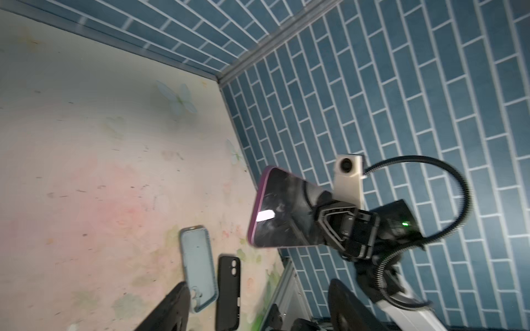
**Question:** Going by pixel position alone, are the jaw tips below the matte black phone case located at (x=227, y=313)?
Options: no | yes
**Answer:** no

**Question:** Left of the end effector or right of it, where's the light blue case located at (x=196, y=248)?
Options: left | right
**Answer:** left

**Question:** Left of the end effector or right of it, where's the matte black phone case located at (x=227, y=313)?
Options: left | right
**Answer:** left

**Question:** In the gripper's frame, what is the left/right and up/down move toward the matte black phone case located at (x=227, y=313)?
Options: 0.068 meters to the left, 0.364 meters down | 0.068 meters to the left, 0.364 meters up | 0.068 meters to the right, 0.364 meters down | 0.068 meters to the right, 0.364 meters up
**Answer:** 0.068 meters to the left, 0.364 meters down

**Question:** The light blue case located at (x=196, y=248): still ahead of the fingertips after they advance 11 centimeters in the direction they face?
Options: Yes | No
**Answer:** Yes

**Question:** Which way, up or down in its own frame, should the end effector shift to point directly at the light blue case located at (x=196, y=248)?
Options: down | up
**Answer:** down

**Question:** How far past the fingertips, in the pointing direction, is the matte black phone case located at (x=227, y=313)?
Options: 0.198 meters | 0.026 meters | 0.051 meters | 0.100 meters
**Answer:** 0.198 meters

